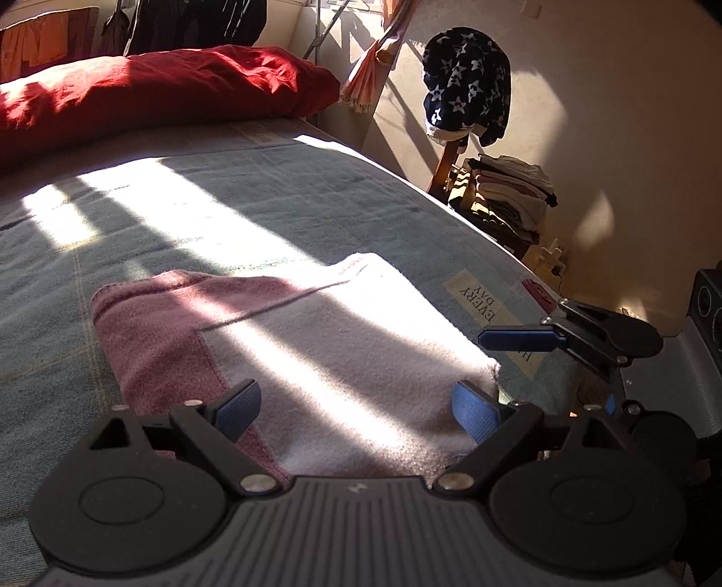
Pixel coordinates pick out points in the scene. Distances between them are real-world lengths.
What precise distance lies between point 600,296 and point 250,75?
153.7cm

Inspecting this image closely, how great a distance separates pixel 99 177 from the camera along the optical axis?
35.7 centimetres

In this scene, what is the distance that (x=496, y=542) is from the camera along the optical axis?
4.2cm

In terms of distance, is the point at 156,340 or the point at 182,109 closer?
the point at 156,340

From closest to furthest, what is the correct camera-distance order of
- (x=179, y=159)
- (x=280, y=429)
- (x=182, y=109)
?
(x=280, y=429) → (x=179, y=159) → (x=182, y=109)

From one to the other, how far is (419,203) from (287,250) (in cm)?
30.9

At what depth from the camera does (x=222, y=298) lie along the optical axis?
227 millimetres

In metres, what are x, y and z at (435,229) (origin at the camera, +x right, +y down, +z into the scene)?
(0.123, -0.120, 0.515)

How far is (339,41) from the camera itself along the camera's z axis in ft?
5.78

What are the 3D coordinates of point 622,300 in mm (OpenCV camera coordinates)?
(1151, -23, 1131)

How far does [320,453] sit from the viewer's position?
157 millimetres

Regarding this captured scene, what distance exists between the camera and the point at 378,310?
0.871 feet

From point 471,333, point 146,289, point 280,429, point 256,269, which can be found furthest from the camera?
point 471,333

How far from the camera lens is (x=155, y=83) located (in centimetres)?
45.9

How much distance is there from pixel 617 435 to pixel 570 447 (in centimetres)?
1.7

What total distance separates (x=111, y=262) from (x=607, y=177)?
5.035 feet

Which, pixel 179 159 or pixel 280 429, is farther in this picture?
pixel 179 159

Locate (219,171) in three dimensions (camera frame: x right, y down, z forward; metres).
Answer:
(-0.209, -0.203, 0.452)

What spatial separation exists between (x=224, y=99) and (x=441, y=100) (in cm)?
63.4

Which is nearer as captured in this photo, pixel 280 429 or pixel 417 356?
pixel 280 429

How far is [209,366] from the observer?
17.2cm

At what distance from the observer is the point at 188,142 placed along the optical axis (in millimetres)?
504

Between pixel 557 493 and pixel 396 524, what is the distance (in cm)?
3.2
